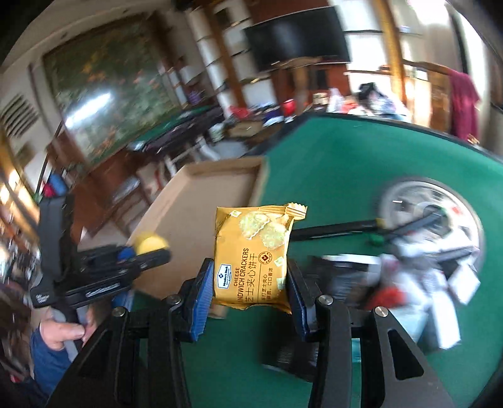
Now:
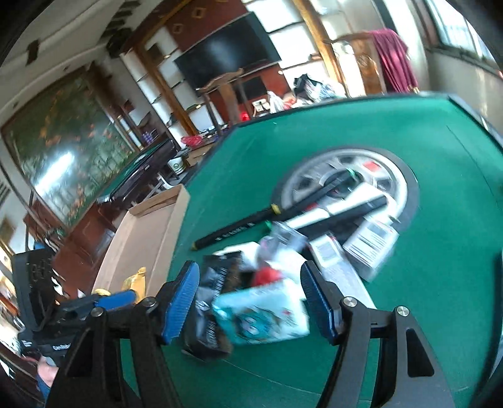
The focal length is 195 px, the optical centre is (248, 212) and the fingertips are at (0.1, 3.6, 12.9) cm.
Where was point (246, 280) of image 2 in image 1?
[366, 296]
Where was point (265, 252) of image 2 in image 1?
[391, 272]
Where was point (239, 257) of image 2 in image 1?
[366, 271]
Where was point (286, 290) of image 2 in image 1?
[417, 318]
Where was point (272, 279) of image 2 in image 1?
[401, 303]
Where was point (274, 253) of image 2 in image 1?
[399, 275]
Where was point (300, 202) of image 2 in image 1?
[404, 225]
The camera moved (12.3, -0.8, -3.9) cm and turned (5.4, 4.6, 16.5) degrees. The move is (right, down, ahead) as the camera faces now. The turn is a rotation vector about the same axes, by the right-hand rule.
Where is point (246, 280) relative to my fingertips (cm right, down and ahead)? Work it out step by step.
Same point in image 1: (366, 296)
Lens distortion: too large to triangulate
Estimated depth ≈ 19.3 cm
Right of the camera ≈ -0.3 cm
Down from the camera ≈ 7.0 cm
Offset = (right, down, depth) - fingertips = (-0.3, 7.0, 19.3) - (0.1, 3.6, 12.9) = (-0.4, 3.4, 6.4) cm
Between the fingers? no
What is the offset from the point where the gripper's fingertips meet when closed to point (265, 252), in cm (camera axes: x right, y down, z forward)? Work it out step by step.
Same point in image 1: (391, 272)
Lens distortion: too large to triangulate
Estimated depth ≈ 19.0 cm
Right of the camera = (x - centre x) × depth / focal length = (265 - 248) × 19.0 / 195 = 1.7 cm
Down from the camera = (y - centre y) × depth / focal length = (252 - 212) × 19.0 / 195 = 3.9 cm
Offset = (right, down, depth) - fingertips = (1.7, 3.9, 19.0) - (0.1, 3.6, 12.9) = (1.6, 0.3, 6.1) cm
Between the fingers? no
